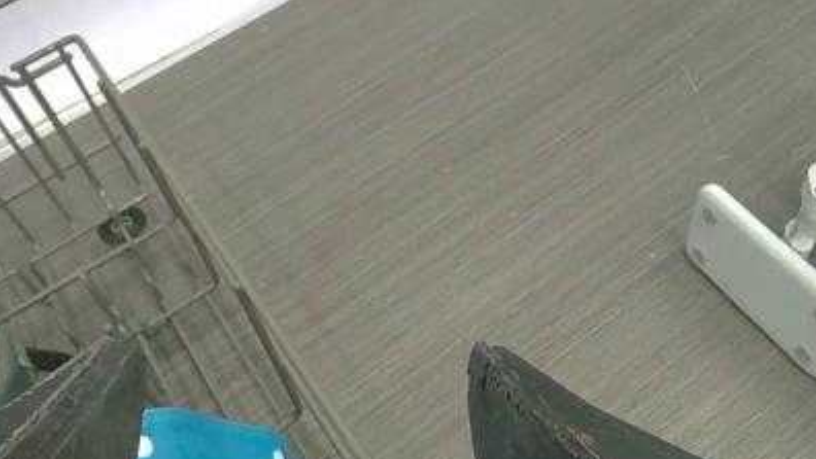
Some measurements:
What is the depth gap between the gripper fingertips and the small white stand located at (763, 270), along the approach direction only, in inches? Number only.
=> 7.3
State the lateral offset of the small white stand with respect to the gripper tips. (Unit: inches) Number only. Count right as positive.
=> 9.4
